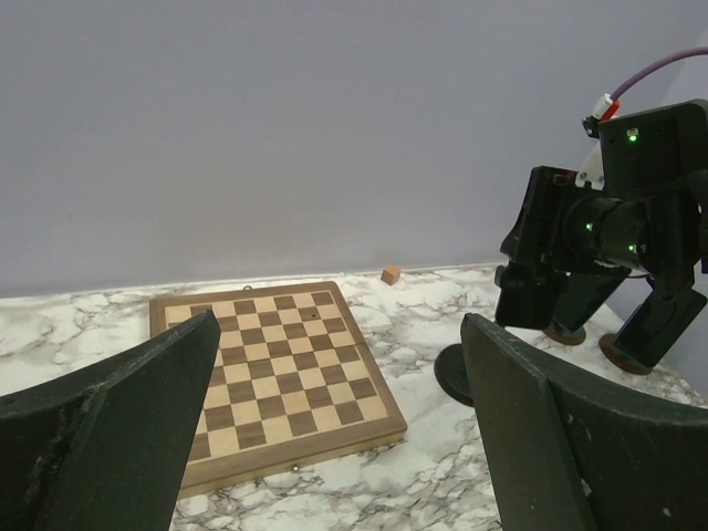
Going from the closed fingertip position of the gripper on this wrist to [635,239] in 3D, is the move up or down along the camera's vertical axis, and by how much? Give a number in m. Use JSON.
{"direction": "up", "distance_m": 0.043}

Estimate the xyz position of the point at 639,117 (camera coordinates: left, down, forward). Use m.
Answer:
(-0.204, -0.110, 0.309)

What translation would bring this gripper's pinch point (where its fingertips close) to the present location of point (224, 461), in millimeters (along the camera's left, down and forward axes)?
(138, 188, 317)

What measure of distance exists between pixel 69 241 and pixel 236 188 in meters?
0.240

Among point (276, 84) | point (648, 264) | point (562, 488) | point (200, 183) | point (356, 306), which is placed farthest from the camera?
point (356, 306)

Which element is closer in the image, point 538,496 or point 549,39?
point 538,496

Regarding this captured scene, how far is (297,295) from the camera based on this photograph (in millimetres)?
692

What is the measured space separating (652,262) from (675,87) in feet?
2.167

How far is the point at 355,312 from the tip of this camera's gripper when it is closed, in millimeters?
578

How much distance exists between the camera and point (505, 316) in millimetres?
530

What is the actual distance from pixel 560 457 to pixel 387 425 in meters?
0.490

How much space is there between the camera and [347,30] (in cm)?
54.4

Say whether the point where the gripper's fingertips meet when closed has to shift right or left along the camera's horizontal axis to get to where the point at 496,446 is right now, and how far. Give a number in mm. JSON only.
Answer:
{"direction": "right", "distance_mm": 43}

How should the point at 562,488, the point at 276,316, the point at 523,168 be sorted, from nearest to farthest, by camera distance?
the point at 562,488, the point at 276,316, the point at 523,168

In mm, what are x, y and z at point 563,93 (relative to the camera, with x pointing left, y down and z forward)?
(-346, -297, 718)

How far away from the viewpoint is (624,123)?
316mm

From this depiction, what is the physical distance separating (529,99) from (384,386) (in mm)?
513

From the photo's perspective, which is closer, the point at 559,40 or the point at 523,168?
the point at 559,40

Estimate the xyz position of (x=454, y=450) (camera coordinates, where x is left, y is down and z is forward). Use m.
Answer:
(-0.126, 0.233, 0.559)

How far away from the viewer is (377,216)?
0.753 m

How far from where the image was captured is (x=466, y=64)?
0.627m

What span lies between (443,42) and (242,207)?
37.0 centimetres

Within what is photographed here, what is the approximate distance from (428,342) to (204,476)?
0.388 meters

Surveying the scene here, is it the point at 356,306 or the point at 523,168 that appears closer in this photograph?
the point at 356,306

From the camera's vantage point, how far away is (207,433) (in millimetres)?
487

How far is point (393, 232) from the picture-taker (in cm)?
78.9

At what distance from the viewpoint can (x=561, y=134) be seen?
2.540ft
